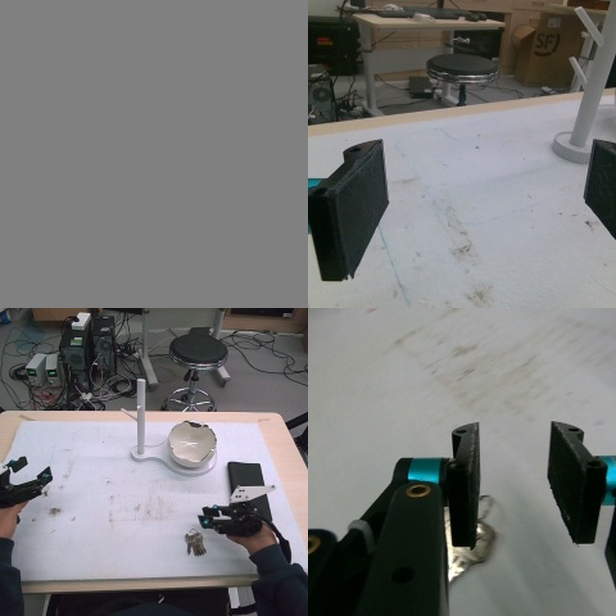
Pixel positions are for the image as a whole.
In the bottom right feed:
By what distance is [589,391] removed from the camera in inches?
7.06

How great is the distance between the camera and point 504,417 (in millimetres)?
188

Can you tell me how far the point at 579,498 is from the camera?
8.1 centimetres

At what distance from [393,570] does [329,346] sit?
323mm

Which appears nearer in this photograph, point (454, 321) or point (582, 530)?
point (582, 530)

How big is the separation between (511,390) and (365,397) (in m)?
0.125

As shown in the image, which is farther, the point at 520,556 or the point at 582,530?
the point at 520,556

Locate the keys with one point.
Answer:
(477, 549)

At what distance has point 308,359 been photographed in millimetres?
309

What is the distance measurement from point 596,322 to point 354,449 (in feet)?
0.705

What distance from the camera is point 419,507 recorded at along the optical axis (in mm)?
71

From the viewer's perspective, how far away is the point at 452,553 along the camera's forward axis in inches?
5.78

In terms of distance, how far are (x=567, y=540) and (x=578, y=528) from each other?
0.182 ft

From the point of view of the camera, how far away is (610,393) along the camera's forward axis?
0.174m

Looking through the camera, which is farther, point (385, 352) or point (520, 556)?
point (385, 352)

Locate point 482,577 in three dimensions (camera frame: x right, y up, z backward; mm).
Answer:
(10, -56, -137)

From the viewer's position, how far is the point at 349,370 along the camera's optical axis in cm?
27.6

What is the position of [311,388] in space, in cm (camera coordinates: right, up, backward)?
(-14.0, 6.9, -27.6)
